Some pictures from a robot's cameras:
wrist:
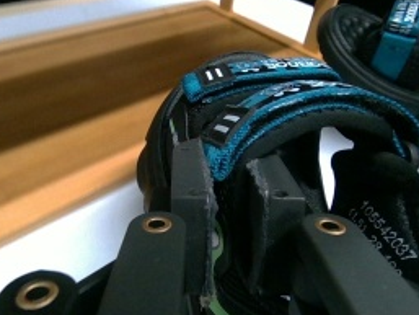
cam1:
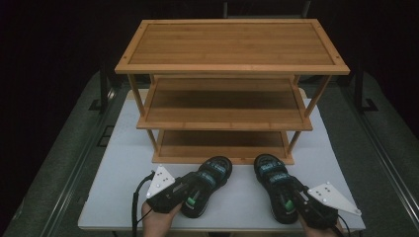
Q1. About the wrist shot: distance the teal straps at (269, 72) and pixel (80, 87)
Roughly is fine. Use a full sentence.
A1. The vector from the teal straps at (269, 72) to pixel (80, 87) has a length of 20 cm.

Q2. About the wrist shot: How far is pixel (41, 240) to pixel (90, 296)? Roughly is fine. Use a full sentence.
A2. The straight-line distance between pixel (41, 240) and pixel (90, 296) is 15 cm.

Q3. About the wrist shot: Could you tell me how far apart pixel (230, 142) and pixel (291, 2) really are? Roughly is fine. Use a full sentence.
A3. A string stretched from pixel (230, 142) to pixel (291, 2) would measure 52 cm.

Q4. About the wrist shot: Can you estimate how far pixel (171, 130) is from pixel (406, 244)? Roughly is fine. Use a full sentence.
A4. The Euclidean distance from pixel (406, 244) to pixel (171, 130) measures 8 cm.

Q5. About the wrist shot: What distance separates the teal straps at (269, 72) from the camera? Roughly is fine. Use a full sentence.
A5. The camera depth at the teal straps at (269, 72) is 15 cm.

